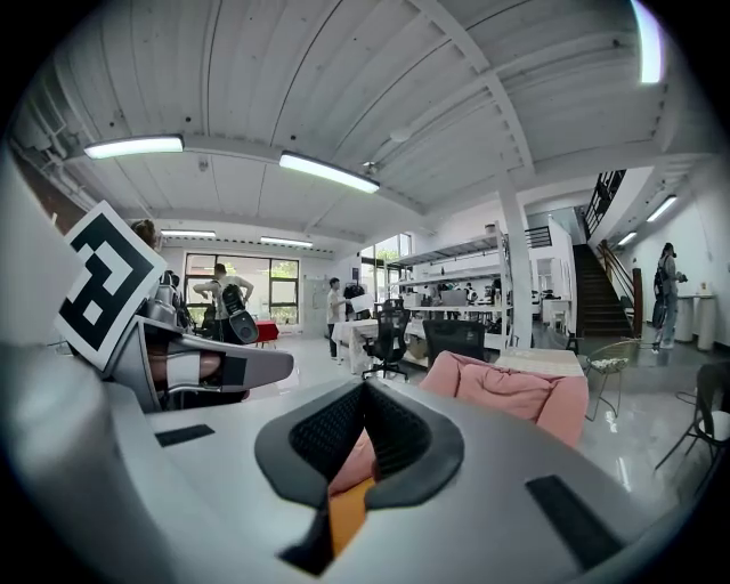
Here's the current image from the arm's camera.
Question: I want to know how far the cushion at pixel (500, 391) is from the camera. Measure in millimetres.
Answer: 485 mm

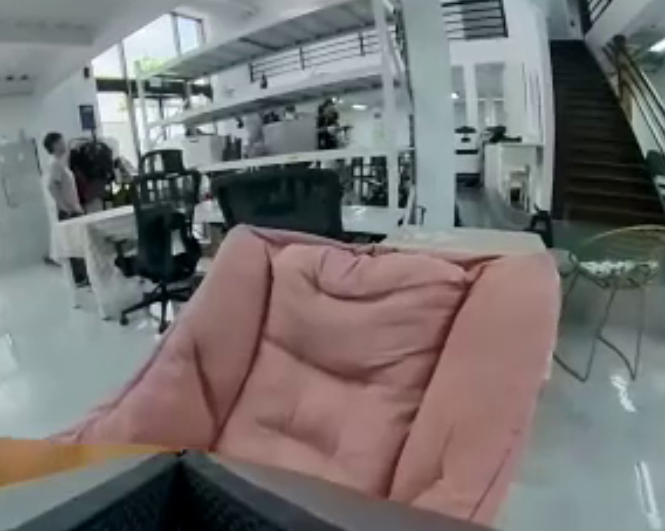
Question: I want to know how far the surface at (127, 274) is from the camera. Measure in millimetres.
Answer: 1989 mm

